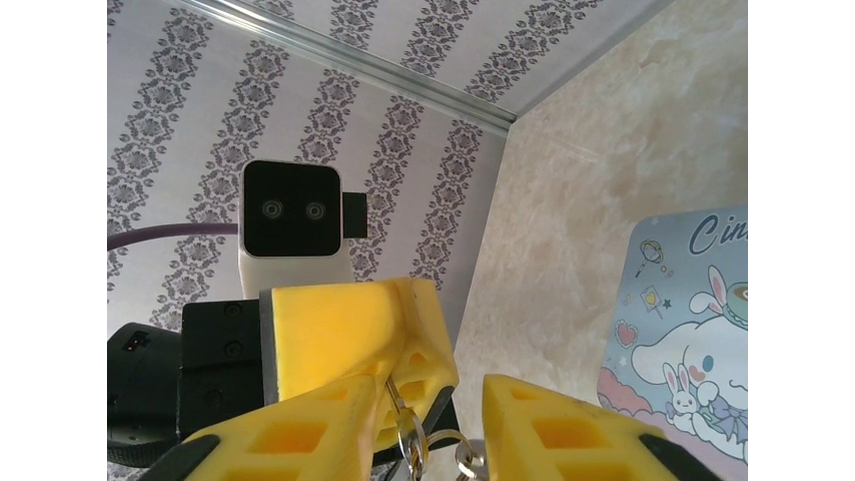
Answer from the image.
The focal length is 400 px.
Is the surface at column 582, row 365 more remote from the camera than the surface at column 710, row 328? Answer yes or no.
Yes.
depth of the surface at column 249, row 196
Close to 16.5cm.
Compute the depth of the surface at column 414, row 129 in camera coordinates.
78.3cm from the camera.
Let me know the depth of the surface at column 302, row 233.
Somewhere near 17.5cm.
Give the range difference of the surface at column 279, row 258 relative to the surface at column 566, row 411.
10.0cm behind.
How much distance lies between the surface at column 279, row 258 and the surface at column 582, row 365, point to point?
Best guess: 32.7cm.
